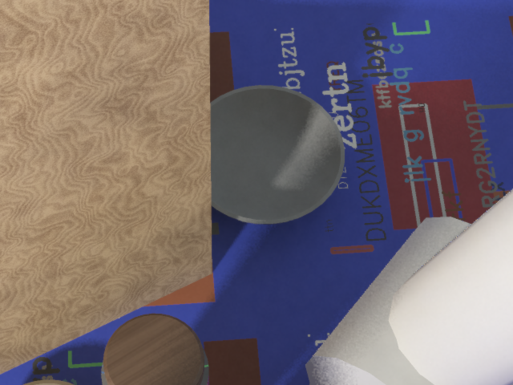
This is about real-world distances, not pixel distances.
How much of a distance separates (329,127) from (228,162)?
0.08 meters

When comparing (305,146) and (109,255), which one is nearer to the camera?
(109,255)

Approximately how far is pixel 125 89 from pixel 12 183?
0.08 metres

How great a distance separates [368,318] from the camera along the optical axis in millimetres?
772

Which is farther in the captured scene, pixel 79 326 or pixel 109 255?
pixel 79 326

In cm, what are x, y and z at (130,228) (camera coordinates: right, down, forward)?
(-7.9, 2.2, 84.8)

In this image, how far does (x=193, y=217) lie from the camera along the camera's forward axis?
88.0 cm

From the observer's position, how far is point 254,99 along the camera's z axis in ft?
3.33

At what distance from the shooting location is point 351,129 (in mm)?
1030

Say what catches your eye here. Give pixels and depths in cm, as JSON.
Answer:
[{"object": "bowl", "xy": [272, 154], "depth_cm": 101.3}]

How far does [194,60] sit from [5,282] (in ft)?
0.65

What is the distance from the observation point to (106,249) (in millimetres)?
855

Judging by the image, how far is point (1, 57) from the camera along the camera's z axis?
0.64 m

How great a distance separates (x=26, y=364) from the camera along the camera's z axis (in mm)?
932

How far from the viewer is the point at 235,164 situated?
3.306 ft

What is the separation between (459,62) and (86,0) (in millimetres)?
488

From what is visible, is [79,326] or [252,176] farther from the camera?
[252,176]

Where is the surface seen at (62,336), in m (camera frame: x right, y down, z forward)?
(-0.133, 0.098, 0.928)
